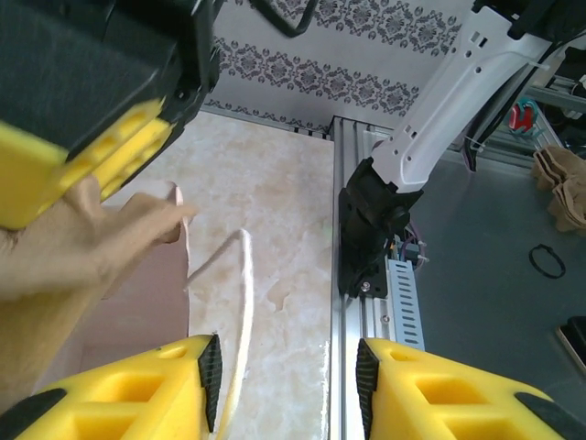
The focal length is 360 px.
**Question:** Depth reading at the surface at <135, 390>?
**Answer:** The surface at <135, 390> lies at roughly 7.3 cm from the camera.

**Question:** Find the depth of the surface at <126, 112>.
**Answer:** By my estimate, the surface at <126, 112> is 10.6 cm from the camera.

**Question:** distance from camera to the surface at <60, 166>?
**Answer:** From the lens, the surface at <60, 166> is about 10.1 cm away.

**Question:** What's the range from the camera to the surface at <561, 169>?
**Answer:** In camera coordinates, the surface at <561, 169> has a depth of 68.5 cm.

